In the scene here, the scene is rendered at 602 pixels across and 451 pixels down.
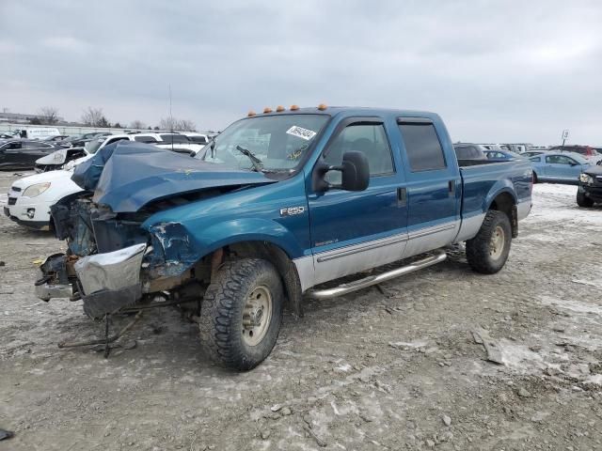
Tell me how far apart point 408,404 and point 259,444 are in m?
1.02

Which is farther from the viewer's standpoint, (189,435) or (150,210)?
(150,210)

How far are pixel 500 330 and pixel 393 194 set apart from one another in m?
1.56

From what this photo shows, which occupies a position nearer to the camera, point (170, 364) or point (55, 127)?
point (170, 364)

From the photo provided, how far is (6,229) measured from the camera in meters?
8.66

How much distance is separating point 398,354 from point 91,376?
90.4 inches

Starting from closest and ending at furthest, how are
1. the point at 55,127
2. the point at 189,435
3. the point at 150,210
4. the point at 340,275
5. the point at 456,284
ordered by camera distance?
the point at 189,435 < the point at 150,210 < the point at 340,275 < the point at 456,284 < the point at 55,127

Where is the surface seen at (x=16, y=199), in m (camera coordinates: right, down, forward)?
(-4.77, -0.43, 7.80)

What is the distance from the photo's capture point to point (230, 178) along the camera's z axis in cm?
336

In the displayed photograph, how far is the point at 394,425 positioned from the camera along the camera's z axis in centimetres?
279

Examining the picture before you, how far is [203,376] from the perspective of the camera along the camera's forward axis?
3.32 m

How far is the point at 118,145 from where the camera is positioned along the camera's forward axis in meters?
3.78

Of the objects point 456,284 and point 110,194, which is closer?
point 110,194

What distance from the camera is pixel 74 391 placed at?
122 inches

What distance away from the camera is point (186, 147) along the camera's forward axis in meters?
11.8

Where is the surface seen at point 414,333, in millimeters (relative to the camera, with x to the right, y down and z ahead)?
(1006, 956, 4133)

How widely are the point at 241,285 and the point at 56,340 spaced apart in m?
1.86

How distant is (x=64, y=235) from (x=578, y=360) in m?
4.25

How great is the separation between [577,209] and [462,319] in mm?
10697

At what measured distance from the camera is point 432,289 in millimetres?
5352

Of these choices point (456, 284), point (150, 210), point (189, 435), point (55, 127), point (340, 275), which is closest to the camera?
point (189, 435)

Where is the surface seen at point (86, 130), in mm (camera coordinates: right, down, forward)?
(-27710, -12309, 60031)

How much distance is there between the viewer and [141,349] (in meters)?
3.75
